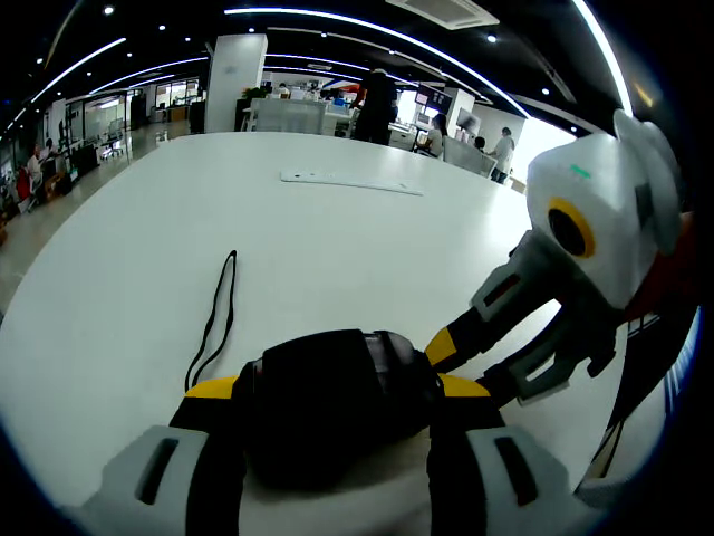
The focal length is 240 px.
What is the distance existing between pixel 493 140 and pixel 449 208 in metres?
6.35

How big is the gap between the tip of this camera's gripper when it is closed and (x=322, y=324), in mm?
70

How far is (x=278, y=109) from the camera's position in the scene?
1214mm

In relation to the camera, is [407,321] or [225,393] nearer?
[225,393]

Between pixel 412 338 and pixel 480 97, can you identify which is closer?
pixel 412 338

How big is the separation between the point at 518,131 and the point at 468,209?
6.10m

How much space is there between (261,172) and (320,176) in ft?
0.38

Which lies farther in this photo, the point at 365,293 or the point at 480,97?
the point at 480,97

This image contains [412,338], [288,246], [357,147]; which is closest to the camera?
[412,338]

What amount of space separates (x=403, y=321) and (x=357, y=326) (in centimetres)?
4.3

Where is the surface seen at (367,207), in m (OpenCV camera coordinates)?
(0.031, -0.104, 0.361)

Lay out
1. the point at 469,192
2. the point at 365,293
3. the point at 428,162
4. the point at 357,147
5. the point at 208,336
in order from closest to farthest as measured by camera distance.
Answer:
the point at 208,336
the point at 365,293
the point at 469,192
the point at 357,147
the point at 428,162

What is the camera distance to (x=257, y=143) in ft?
1.97

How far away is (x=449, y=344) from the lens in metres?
0.13

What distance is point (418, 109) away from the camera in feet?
9.49

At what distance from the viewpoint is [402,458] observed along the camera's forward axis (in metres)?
0.11

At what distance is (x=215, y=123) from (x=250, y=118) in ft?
7.91

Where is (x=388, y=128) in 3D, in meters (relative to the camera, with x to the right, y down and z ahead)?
(0.517, -1.817, 2.542)

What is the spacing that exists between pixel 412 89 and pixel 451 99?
9.302ft

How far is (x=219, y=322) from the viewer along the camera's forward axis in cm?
15.7

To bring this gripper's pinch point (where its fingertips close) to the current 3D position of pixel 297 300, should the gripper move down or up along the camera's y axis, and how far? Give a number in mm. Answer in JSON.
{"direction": "up", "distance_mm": 36}

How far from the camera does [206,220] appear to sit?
25.1 cm

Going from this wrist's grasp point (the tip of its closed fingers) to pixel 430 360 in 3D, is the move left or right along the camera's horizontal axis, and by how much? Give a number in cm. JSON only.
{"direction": "right", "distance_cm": 5.0}

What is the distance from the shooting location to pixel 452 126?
11.629 ft

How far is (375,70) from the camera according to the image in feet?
6.84

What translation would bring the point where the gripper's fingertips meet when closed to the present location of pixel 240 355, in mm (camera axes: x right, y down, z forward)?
(-77, -2, 27)

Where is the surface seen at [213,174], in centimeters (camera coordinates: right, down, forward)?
(-25.3, -18.5, 36.4)
